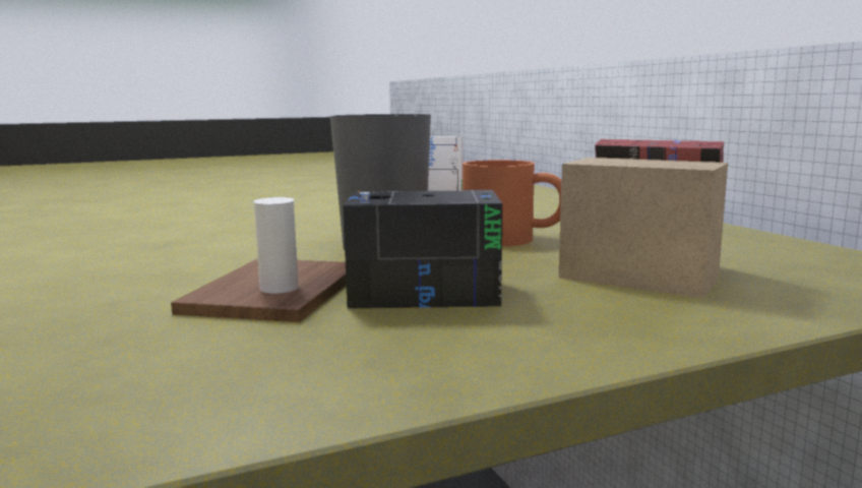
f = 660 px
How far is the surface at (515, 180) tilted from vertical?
0°.
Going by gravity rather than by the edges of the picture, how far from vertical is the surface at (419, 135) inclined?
3°.
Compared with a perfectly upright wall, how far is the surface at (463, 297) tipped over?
0°.
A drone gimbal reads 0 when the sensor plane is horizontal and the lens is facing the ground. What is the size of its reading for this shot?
78°.
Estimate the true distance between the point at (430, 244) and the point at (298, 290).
4.1 in.
